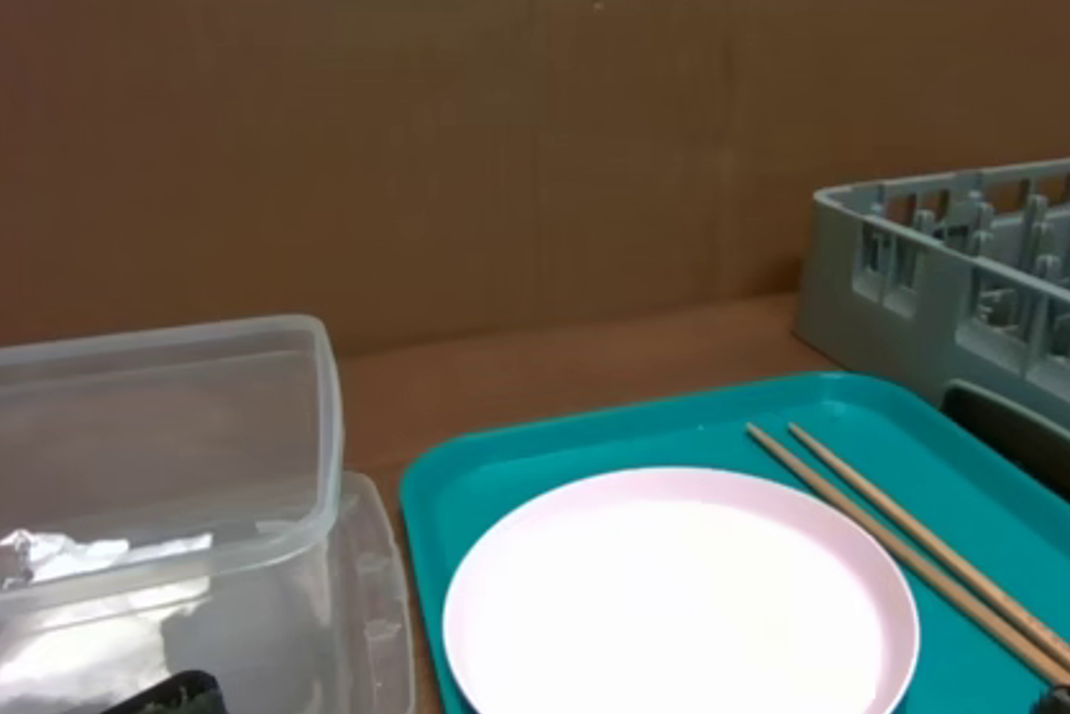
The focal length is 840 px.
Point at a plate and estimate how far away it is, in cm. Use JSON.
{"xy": [684, 623], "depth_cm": 34.6}
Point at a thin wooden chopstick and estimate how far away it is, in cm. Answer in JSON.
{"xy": [1007, 605], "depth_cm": 35.1}
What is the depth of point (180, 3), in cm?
46.9
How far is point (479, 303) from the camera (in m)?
0.61
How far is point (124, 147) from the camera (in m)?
0.49
